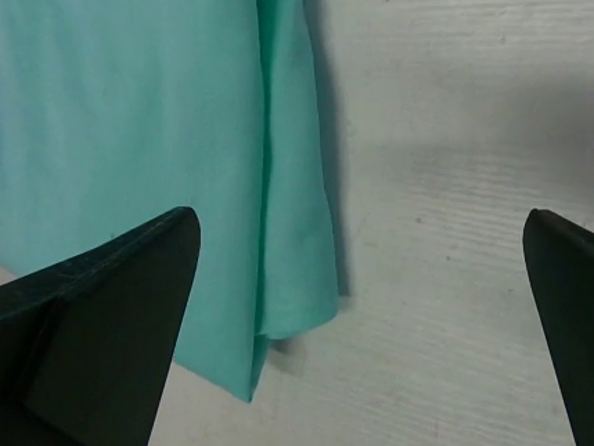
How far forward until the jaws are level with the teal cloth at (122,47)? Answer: 10.4 cm.
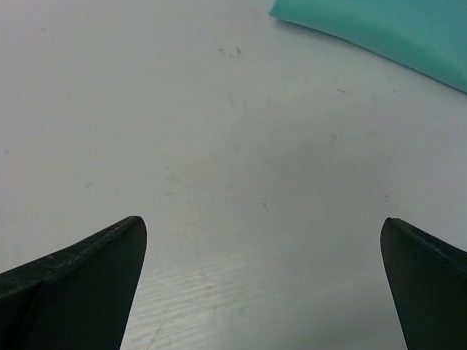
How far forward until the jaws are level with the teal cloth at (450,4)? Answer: 26.7 cm.
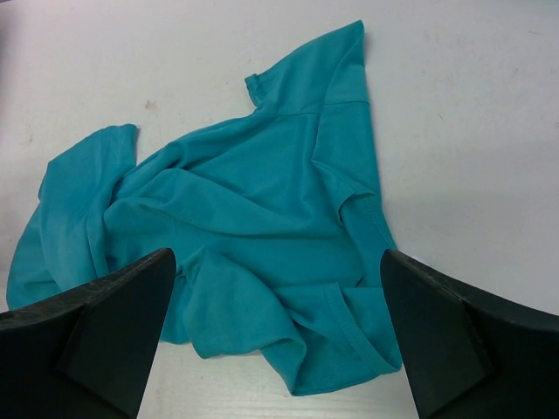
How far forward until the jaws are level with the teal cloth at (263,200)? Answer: 15.6 cm.
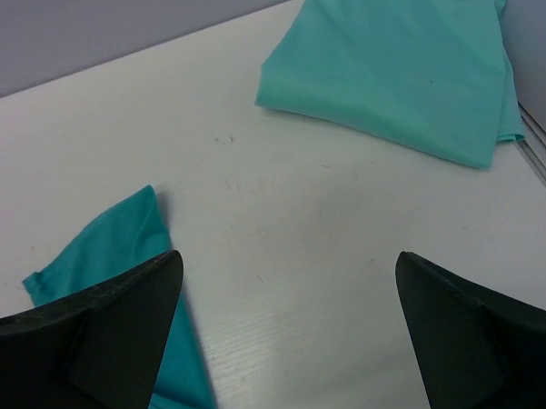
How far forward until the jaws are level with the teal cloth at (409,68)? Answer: 26.6 cm.
